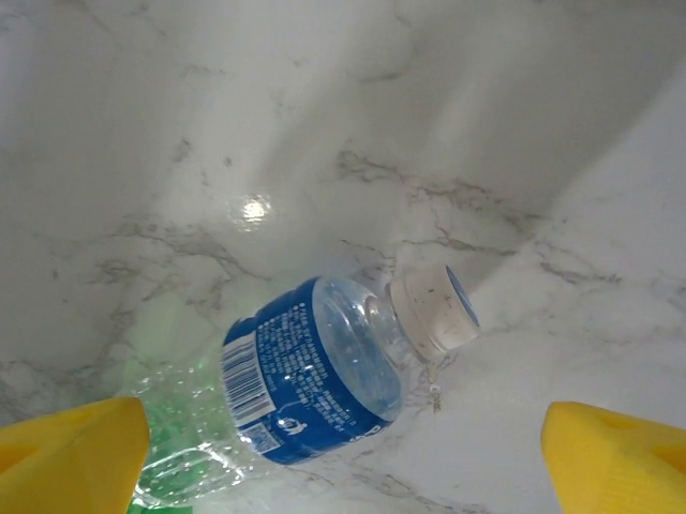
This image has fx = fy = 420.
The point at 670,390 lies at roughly 164 mm from the camera.
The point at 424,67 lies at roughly 172 mm from the camera.
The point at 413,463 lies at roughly 200 mm from the camera.
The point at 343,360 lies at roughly 139 mm from the camera.
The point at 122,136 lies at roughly 219 mm from the camera.
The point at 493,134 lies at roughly 168 mm from the camera.
